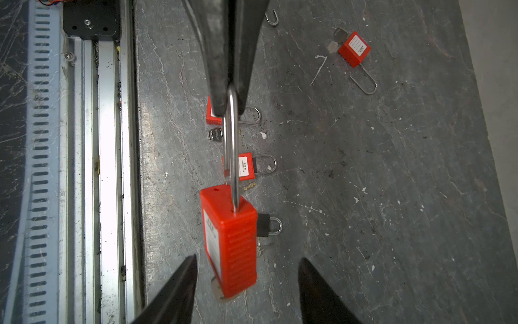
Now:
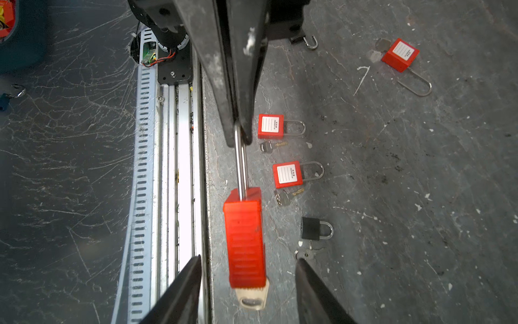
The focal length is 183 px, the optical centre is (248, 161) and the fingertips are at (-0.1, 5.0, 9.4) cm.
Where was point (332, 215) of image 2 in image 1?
[282, 209]
